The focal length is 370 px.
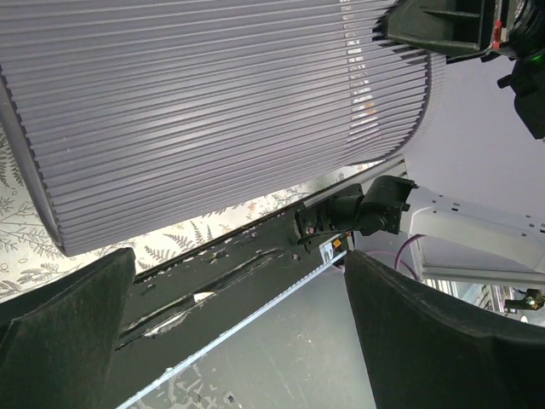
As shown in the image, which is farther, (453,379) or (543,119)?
(543,119)

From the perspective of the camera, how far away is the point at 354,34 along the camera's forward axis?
0.803 ft

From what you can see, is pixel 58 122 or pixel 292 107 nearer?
pixel 58 122

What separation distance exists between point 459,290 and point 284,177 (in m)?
1.01

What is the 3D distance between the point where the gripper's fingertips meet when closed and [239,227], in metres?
0.41

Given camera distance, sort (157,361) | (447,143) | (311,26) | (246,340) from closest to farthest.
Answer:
(311,26) → (157,361) → (246,340) → (447,143)

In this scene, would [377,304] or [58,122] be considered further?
[58,122]

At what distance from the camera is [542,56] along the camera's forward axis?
33.6 centimetres

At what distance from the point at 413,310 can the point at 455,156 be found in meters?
0.83

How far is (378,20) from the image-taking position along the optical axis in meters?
0.26

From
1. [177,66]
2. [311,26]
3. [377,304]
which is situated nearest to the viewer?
[377,304]

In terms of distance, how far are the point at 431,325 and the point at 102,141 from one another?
0.16 meters

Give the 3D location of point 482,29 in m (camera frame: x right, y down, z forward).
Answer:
(0.153, -0.128, 0.278)

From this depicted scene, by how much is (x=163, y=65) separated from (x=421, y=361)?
168 millimetres

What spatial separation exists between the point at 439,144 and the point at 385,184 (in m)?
0.33

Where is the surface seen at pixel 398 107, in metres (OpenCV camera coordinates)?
(0.096, -0.074, 0.287)

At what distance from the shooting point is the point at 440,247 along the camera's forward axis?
2.970 ft

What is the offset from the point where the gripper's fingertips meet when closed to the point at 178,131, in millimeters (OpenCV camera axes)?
(-37, -59, 44)

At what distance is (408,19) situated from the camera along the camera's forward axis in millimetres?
261

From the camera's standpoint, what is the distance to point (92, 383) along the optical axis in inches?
4.12

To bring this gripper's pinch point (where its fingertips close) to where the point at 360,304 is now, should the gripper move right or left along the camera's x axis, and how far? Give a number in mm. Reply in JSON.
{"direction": "right", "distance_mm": 44}

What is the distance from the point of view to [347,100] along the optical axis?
0.833 feet

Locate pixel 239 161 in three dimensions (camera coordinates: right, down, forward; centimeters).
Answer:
(-2.1, -2.6, 22.4)

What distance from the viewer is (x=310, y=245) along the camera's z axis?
0.64 m

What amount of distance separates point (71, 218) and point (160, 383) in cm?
33.7

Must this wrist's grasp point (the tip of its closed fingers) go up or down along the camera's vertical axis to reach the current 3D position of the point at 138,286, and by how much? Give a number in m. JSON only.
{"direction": "down", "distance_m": 0.078}

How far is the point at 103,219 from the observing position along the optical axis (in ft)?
0.61
